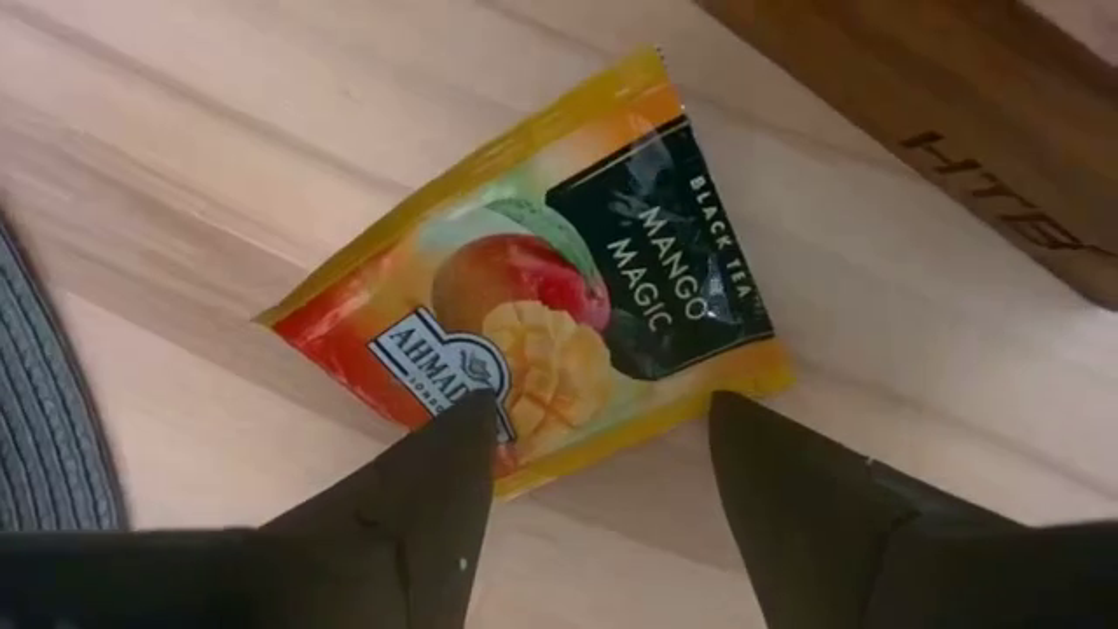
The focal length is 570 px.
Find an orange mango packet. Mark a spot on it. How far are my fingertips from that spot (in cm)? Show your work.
Where the fingertips would meet: at (608, 414), depth ~ 10.9 cm
Orange mango packet: at (545, 285), depth ~ 9.1 cm
Ahead = object depth - fingertip depth = 9.1 - 10.9 = -1.8 cm
Right of the fingertips ~ -1.2 cm
Down from the fingertips ~ -2.4 cm
Total distance = sqrt(ahead**2 + right**2 + down**2) = sqrt((-1.8)**2 + (-1.2)**2 + (-2.4)**2) = 3.2 cm
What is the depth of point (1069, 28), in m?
0.06
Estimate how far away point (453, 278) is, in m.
0.09
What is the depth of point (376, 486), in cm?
6.6
